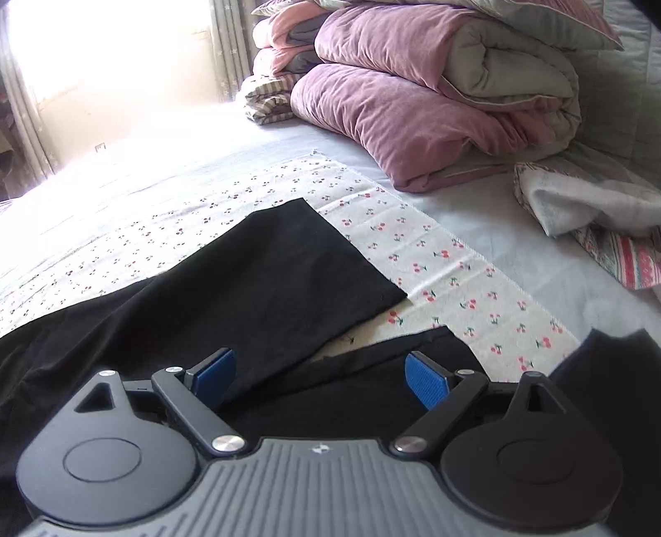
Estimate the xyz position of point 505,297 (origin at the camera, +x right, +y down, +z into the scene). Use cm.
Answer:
(17.2, 2.7, 26.9)

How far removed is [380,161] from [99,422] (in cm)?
46.8

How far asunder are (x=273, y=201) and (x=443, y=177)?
0.835ft

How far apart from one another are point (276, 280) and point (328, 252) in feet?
0.21

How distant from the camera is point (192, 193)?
0.51 m

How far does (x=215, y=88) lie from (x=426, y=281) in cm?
227.4

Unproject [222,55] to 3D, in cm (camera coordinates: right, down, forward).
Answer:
(-71.6, -145.8, 165.0)

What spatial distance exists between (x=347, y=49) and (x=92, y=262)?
0.61 meters

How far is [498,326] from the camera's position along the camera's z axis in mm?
247

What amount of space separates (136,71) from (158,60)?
0.18 metres

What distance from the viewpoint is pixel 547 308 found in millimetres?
253

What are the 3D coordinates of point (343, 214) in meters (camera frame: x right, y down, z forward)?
(0.017, -0.069, 0.395)

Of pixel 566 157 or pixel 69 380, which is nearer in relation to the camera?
pixel 69 380

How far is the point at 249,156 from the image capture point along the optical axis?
23.85 inches

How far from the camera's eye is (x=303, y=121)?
2.524ft

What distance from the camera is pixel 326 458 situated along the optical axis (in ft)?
0.17

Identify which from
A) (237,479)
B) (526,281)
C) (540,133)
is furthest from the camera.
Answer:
(540,133)

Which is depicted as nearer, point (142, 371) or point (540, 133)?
point (142, 371)

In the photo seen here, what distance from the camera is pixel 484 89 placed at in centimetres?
36.1

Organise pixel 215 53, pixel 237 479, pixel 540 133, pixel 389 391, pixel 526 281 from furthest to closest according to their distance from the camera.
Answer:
pixel 215 53, pixel 540 133, pixel 526 281, pixel 389 391, pixel 237 479

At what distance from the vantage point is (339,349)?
0.813 ft

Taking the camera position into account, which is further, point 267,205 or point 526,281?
point 267,205

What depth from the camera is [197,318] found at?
11.12 inches
